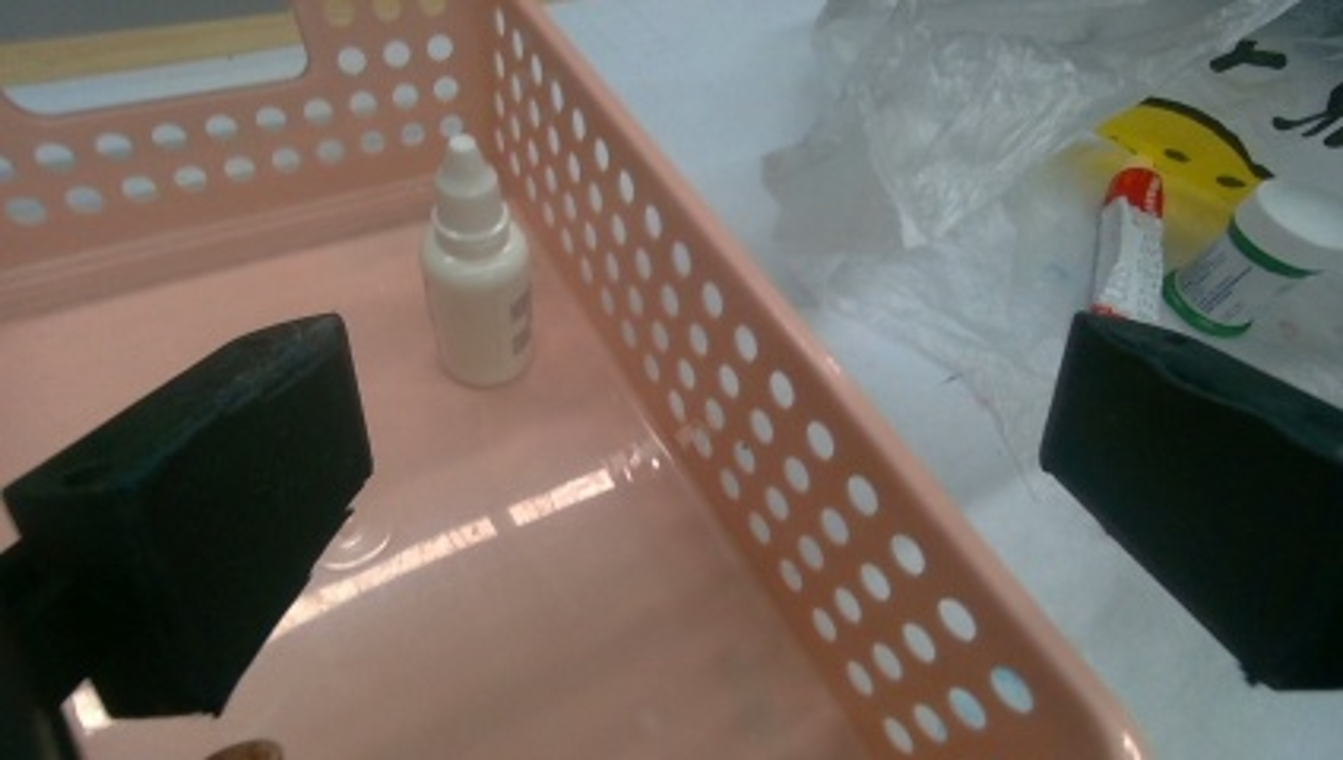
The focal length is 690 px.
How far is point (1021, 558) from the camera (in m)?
0.22
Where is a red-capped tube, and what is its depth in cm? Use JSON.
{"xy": [1129, 239], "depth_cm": 30.2}
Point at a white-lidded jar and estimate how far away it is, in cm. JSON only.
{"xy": [1252, 258], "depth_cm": 26.9}
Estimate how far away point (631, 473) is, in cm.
21.7
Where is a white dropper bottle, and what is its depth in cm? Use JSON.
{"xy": [479, 267], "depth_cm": 18.8}
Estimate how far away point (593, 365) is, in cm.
23.8
